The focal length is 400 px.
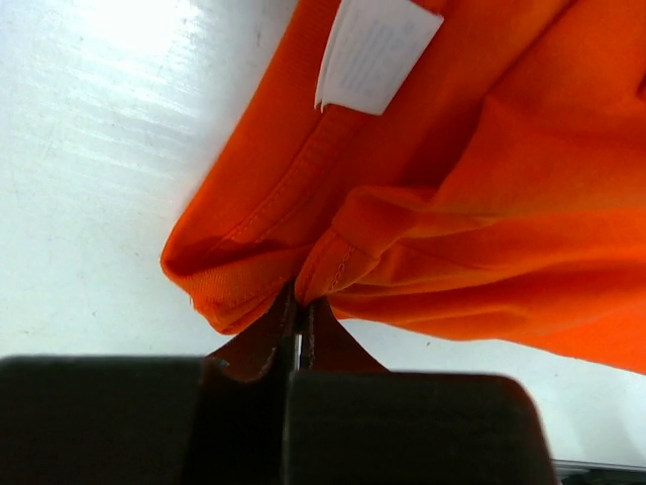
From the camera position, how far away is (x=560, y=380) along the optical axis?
25.7cm

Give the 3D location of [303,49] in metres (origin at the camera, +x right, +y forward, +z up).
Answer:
(-0.004, 0.093, 0.046)

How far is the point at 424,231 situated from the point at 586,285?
73 millimetres

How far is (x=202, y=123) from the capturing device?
0.354 ft

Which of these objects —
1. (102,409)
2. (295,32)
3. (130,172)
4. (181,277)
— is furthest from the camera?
(181,277)

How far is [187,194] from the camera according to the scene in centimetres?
12.5

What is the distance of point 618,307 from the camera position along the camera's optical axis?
0.15 metres

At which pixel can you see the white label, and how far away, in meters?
[375, 45], 0.089 meters

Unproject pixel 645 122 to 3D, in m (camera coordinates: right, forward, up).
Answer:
(0.085, 0.102, 0.032)

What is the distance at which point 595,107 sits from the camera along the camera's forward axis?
0.330ft

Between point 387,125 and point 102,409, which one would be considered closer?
point 102,409

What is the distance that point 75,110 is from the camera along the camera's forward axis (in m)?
0.10

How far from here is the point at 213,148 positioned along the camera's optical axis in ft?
0.37

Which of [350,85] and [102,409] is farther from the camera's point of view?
[350,85]

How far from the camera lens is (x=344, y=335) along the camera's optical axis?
94 millimetres

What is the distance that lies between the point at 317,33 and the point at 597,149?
0.253 feet

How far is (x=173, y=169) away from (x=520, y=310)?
0.13 metres
